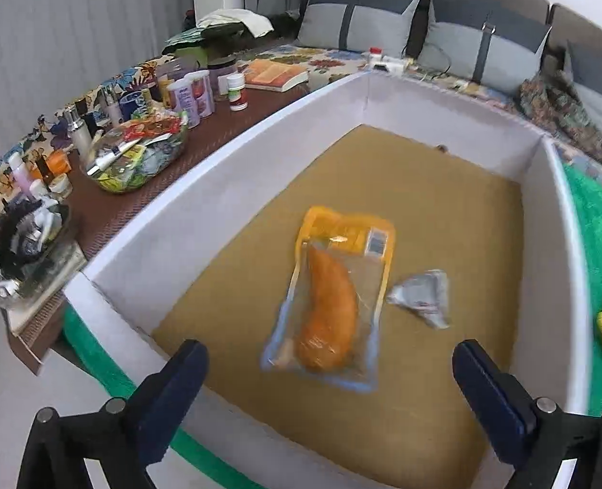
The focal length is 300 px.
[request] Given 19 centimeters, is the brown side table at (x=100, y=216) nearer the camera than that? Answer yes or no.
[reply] no
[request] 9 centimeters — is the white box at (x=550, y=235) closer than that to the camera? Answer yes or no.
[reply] no
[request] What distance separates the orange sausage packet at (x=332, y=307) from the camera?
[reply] around 21.8 centimeters
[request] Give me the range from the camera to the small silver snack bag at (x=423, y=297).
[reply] around 22.7 centimeters
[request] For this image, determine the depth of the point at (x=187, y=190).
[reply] around 21.3 centimeters
